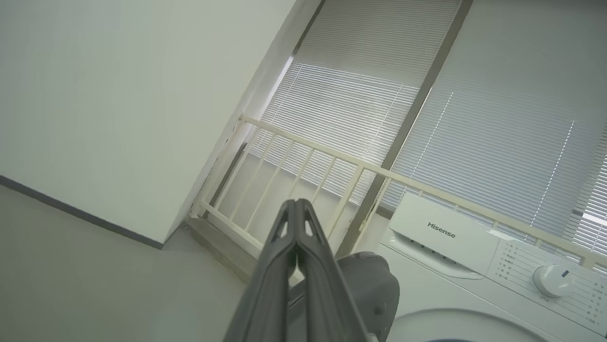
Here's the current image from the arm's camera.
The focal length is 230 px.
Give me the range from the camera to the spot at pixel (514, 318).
That's 15.4 inches.
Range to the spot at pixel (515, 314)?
Roughly 15.6 inches.
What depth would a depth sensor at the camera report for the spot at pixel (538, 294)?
I'd estimate 15.3 inches.
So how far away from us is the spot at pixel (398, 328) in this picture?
Estimated at 18.8 inches.
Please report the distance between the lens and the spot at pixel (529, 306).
Depth: 15.3 inches.
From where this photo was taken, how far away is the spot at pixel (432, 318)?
Maybe 17.9 inches.
